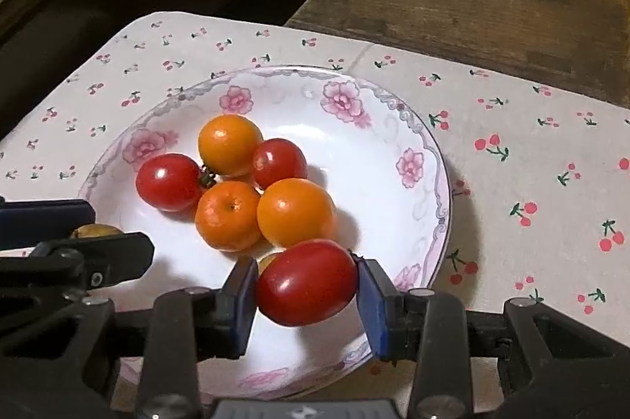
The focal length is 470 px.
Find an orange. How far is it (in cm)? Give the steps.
Position in the image: (293, 211)
Edge pixels: (257, 218), (332, 204)
Apparent size = sqrt((332 - 257)^2 + (218 - 204)^2) = 76 px
Actual size: about 3.4 cm
Distance = focal length * actual size / apparent size = 470 * 3.4 / 76 = 21.0 cm
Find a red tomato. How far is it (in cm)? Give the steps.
Position in the image: (310, 281)
Edge pixels: (288, 248), (323, 319)
Apparent size = sqrt((323 - 288)^2 + (319 - 248)^2) = 79 px
Actual size: about 2.4 cm
Distance = focal length * actual size / apparent size = 470 * 2.4 / 79 = 14.3 cm
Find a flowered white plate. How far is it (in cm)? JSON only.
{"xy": [377, 159], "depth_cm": 23.1}
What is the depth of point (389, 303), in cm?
10.5
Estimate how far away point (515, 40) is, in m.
0.31
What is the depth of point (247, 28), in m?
0.35
